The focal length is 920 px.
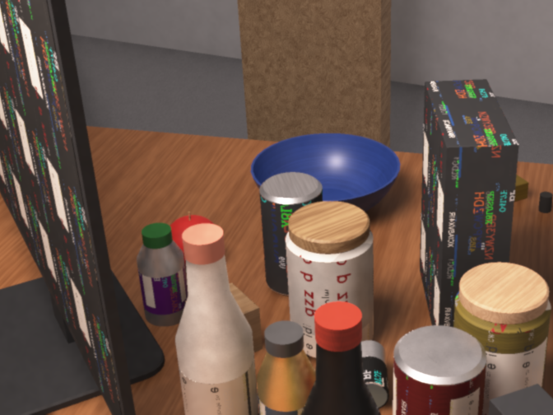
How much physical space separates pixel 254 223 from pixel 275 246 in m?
0.173

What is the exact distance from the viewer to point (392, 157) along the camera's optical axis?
116.1 centimetres

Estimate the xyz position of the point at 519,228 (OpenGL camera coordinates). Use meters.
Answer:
(0.292, -0.025, -1.098)

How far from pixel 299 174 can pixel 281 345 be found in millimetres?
320

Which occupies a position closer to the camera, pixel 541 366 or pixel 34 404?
pixel 541 366

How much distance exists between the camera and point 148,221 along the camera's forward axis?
1.162 metres

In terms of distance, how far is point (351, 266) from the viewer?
84.8cm

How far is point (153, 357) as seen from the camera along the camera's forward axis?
0.908 m

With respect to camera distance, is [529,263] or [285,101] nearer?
[529,263]

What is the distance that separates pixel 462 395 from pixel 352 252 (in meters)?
0.185

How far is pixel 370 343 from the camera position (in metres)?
0.871

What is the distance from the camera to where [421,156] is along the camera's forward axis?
4.188 ft

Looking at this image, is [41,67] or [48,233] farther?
[48,233]

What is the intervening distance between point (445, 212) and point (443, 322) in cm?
12.2

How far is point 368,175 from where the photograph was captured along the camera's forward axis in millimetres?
1192

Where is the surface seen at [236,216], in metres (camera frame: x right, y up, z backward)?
(-0.050, -0.012, -1.159)

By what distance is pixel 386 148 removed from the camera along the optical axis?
1.176 metres
